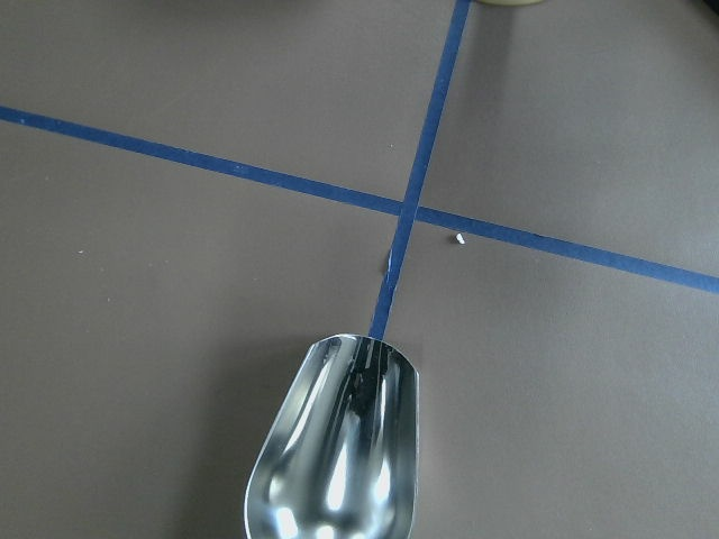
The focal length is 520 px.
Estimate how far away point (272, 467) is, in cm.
31.0
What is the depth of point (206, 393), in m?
0.348
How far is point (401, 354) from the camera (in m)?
0.336
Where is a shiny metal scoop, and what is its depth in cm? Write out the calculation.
Pixel: (338, 450)
Opposite edges: (267, 436), (417, 436)
Span in the image = 417 - 267 = 150 px
Real span ≈ 9.2 cm
Distance from the camera = focal length · real span / span in the image = 520 · 9.2 / 150 = 31.9 cm
